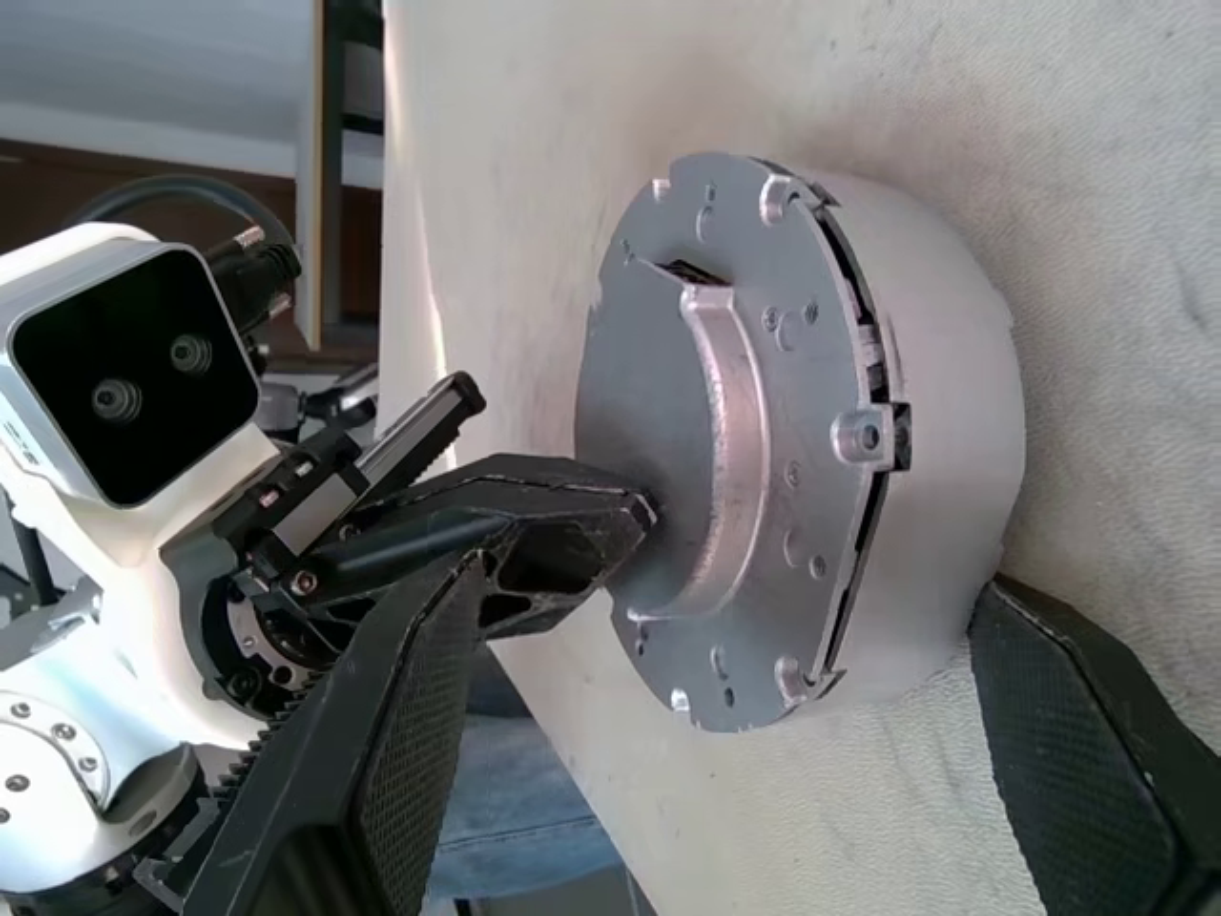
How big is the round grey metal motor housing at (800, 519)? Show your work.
Actual span ≈ 6.7 cm
Opposite edges: (800, 178), (800, 707)
Span in the image = 707 − 178 = 529 px
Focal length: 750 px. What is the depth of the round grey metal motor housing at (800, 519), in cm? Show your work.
Depth = focal length × actual span ÷ span in the image = 750 × 6.7 ÷ 529 = 9.5 cm
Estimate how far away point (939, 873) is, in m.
0.109
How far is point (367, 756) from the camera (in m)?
0.064
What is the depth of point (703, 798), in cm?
16.8
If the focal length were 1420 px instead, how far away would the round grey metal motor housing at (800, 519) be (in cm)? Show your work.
Depth = focal length × actual span ÷ span in the image = 1420 × 6.7 ÷ 529 = 18.0 cm
